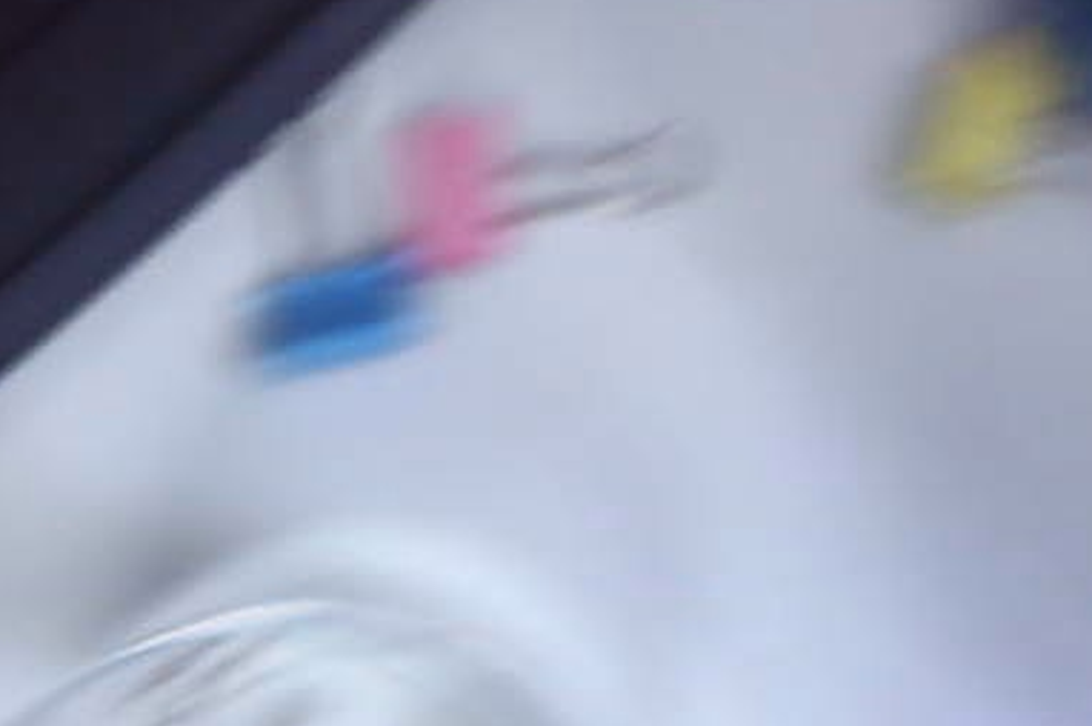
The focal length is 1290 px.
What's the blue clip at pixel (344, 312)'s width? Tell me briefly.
About 1.6 cm across.
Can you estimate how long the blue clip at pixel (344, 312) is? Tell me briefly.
Around 2.8 cm, longest side.
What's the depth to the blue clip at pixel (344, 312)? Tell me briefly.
Roughly 21.6 cm from the viewpoint.
